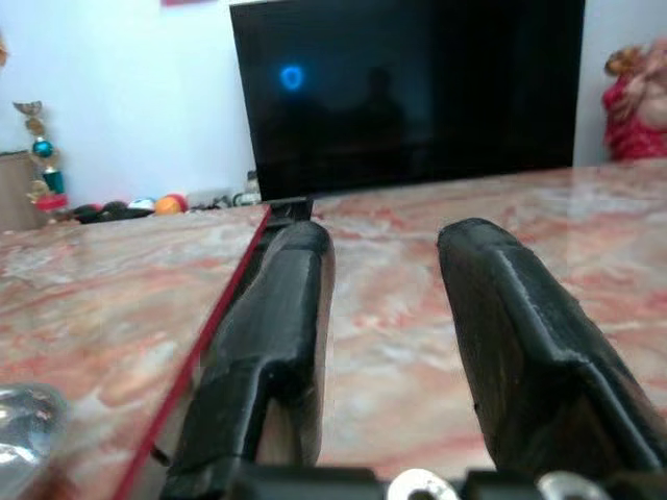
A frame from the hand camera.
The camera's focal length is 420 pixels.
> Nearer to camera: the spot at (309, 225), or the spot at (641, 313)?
spot at (309, 225)
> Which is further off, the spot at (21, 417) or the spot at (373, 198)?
spot at (373, 198)
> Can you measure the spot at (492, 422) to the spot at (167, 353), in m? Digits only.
0.391
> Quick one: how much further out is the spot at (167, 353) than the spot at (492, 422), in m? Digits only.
0.333
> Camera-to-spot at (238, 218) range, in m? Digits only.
0.935
